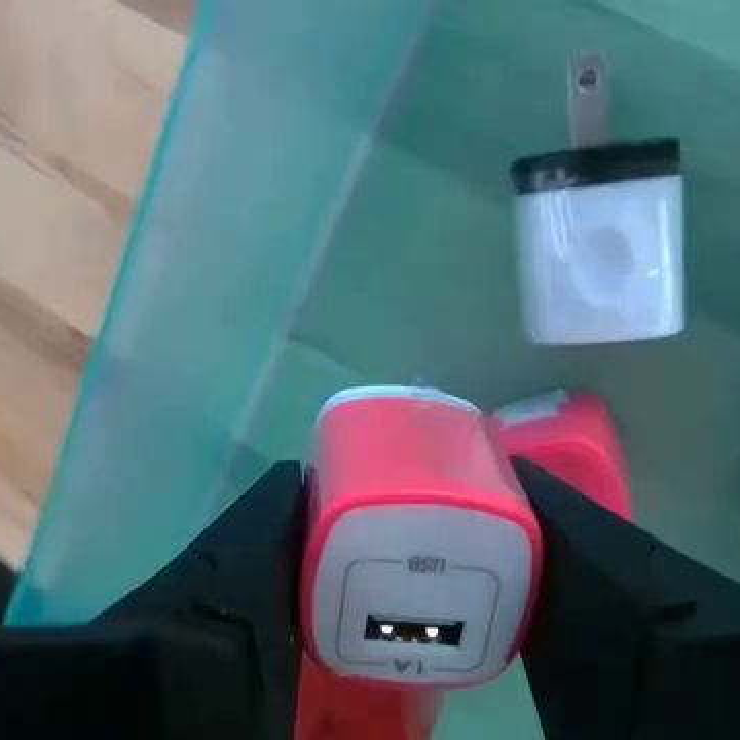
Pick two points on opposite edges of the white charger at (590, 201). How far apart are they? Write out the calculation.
Actual size ≈ 2.8 cm
Opposite edges: (515, 206), (683, 196)
Size in pixels = sqrt((683 - 515)^2 + (206 - 196)^2) = 168 px
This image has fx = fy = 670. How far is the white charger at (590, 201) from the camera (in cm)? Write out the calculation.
Distance = focal length * actual size / size in pixels = 670 * 2.8 / 168 = 11.2 cm
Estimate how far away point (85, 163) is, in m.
0.190
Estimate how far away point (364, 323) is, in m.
0.168
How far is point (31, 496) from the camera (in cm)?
23.0
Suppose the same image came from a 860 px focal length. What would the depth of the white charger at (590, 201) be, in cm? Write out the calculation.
Distance = focal length * actual size / size in pixels = 860 * 2.8 / 168 = 14.3 cm
